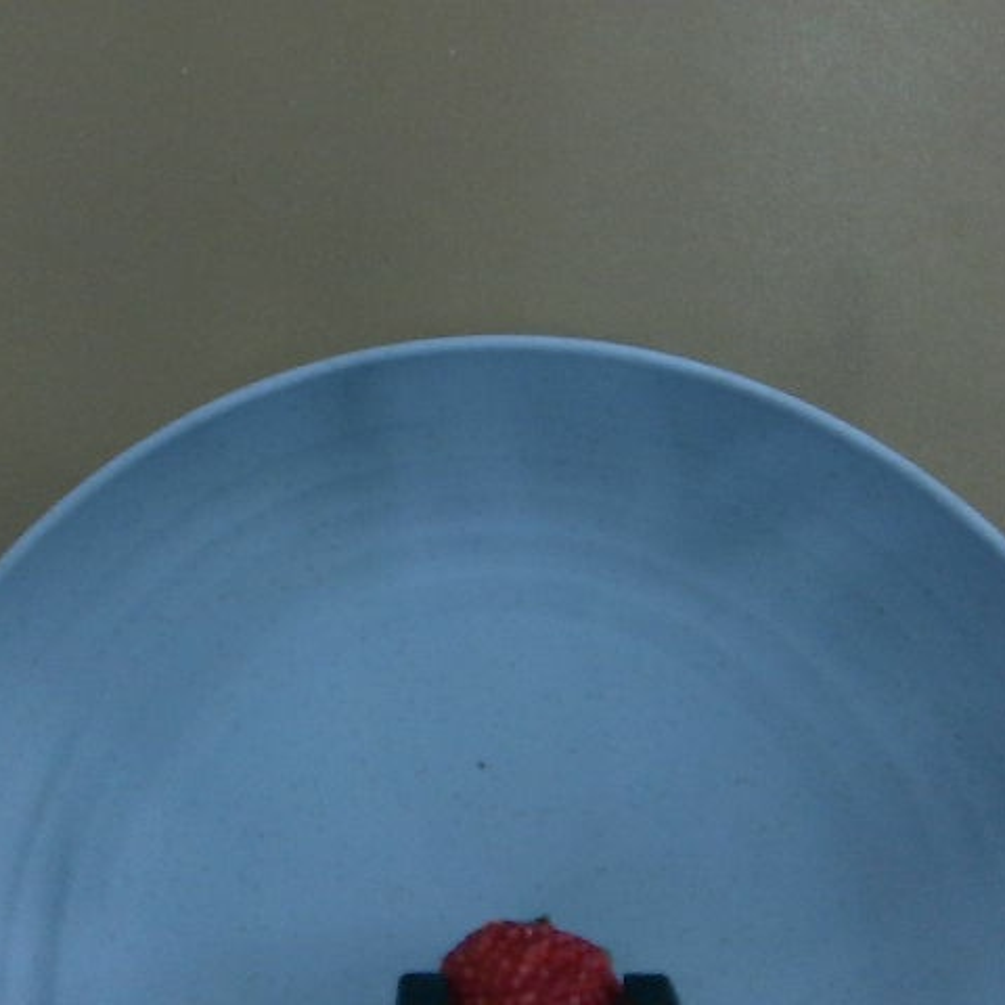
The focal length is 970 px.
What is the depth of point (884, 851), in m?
0.17
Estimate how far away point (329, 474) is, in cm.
17.9
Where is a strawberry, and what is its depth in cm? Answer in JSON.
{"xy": [511, 962], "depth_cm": 14.0}
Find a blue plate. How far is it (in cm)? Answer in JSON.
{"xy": [440, 637], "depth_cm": 18.4}
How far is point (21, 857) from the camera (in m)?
0.17
